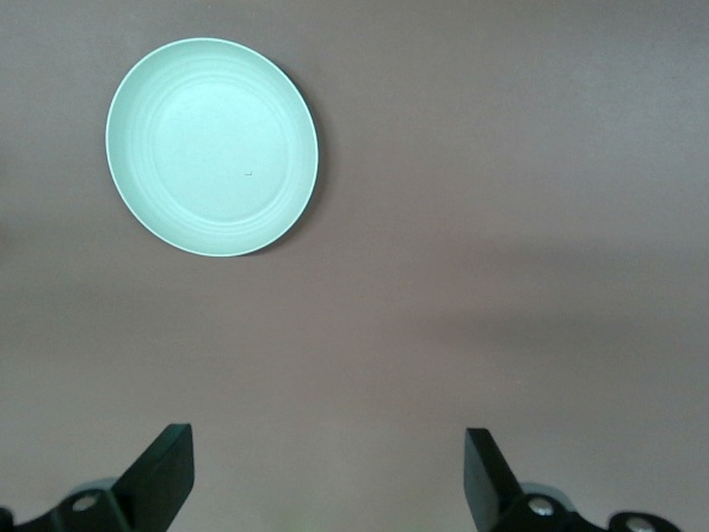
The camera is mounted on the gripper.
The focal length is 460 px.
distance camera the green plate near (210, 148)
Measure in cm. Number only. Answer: 50.9
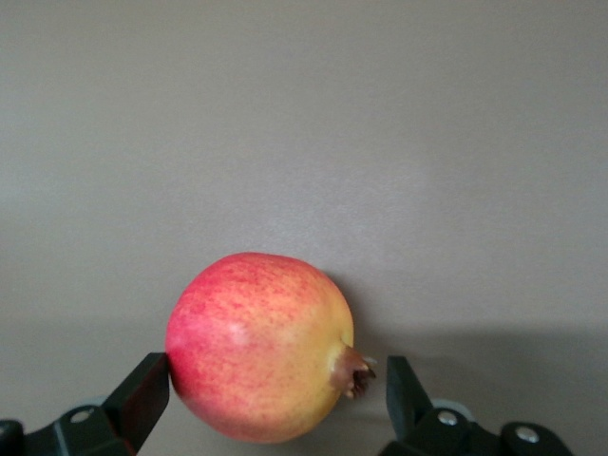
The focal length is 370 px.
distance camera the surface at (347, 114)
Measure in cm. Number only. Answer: 20.5
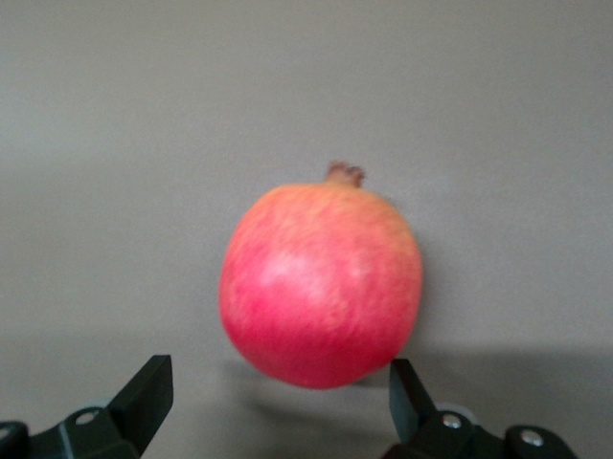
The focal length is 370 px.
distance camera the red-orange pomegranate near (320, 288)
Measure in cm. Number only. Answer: 11.9
